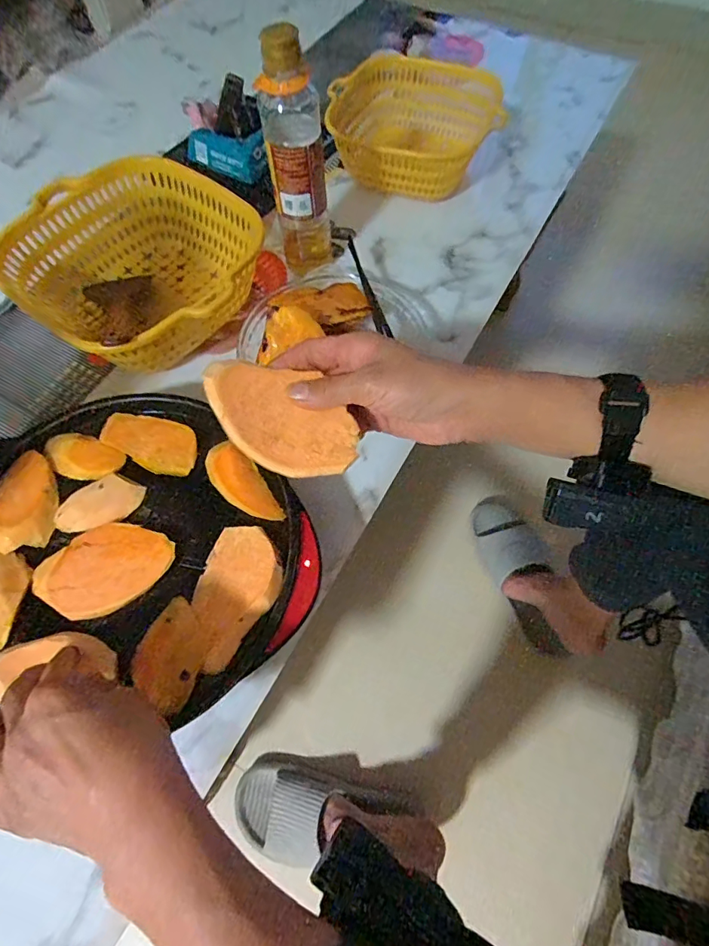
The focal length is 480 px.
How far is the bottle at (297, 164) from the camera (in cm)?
47.7
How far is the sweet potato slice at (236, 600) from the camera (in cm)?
35.8
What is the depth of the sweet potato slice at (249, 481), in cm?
39.2
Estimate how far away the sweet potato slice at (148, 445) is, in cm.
41.9
